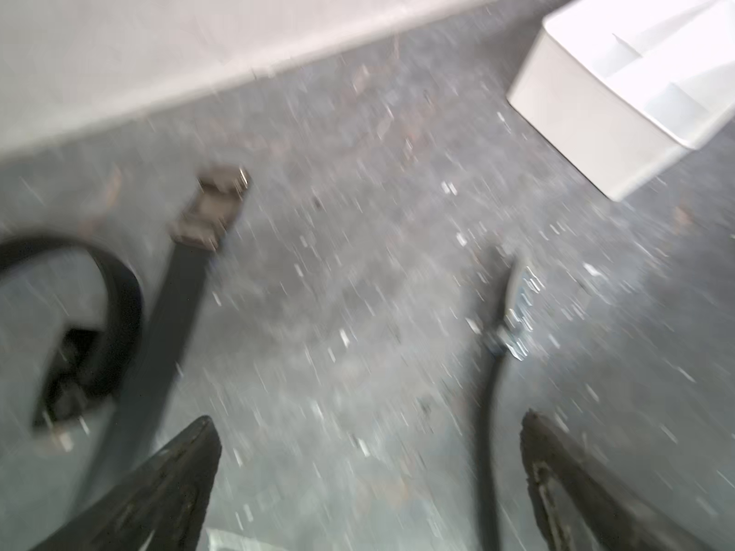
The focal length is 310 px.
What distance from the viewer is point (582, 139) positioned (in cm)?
29.4

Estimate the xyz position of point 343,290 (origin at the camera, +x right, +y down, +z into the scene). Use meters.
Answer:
(-0.021, 0.012, 0.274)

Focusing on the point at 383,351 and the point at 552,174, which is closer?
the point at 383,351

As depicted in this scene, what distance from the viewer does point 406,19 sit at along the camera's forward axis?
1.271 ft

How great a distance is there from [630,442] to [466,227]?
206 mm

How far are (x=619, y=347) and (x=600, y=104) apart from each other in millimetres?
198

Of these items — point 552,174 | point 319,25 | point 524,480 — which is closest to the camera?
point 524,480

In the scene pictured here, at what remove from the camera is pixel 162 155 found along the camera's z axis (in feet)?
1.028

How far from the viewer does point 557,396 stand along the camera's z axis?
251mm

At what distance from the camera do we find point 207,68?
0.341 metres

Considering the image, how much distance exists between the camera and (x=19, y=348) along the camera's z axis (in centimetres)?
25.2

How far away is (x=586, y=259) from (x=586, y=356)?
8.6 centimetres

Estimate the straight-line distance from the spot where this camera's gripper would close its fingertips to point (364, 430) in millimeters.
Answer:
157

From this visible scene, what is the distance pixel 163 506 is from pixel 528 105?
0.396 m

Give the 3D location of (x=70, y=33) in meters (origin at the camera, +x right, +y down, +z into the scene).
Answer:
(-0.264, -0.202, 0.270)

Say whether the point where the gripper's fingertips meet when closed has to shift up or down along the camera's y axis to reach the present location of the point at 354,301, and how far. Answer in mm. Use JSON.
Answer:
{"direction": "up", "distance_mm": 27}

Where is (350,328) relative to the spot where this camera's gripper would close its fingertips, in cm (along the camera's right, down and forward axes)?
(-1.5, -0.6, 16.7)

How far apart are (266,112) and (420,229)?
20.9 cm

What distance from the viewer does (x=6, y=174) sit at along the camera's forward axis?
0.302 m

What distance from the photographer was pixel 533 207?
0.305 m

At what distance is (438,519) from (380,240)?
208 millimetres

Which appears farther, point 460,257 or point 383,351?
point 460,257

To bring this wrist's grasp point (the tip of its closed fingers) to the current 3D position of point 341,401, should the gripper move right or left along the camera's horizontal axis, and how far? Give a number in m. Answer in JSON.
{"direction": "left", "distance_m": 0.021}

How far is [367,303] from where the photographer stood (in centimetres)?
27.0

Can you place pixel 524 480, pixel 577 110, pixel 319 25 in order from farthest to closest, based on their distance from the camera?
pixel 319 25, pixel 577 110, pixel 524 480

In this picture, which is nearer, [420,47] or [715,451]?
[715,451]

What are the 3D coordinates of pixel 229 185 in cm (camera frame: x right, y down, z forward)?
(-13.4, -8.2, 30.0)
